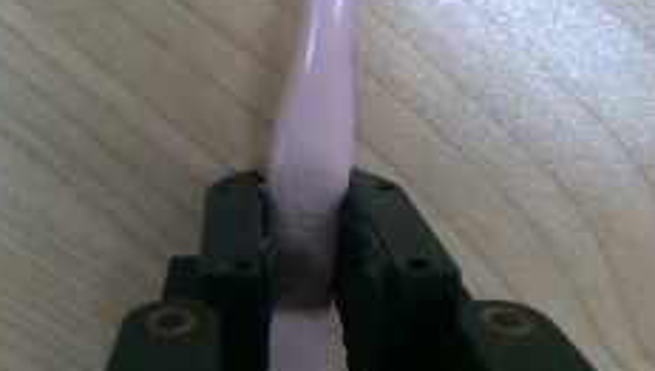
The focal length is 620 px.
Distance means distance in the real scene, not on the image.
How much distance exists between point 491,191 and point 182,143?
54 millimetres

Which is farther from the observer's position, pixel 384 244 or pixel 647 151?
pixel 647 151

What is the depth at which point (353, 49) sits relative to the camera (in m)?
0.099

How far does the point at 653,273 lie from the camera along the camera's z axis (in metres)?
0.119

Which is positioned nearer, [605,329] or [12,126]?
[12,126]

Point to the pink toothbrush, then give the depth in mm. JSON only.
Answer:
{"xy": [316, 114], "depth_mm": 86}

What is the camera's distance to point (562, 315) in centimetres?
12.0

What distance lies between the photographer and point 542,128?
109 millimetres

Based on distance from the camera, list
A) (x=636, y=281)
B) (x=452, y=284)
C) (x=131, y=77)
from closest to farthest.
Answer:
(x=452, y=284) < (x=131, y=77) < (x=636, y=281)

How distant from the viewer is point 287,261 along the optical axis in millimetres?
90

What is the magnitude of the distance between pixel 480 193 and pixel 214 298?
58mm

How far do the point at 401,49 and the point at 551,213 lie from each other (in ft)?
0.131

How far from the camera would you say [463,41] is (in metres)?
0.103

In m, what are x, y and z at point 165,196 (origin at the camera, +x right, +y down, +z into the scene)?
(-0.029, 0.002, 0.106)

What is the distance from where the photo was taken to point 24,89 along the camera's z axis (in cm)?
9.8

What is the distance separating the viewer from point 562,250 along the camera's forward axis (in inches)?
4.58

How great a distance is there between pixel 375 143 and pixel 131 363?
0.058m

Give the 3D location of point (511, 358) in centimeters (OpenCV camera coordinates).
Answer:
(1.9, 1.8, 6.6)
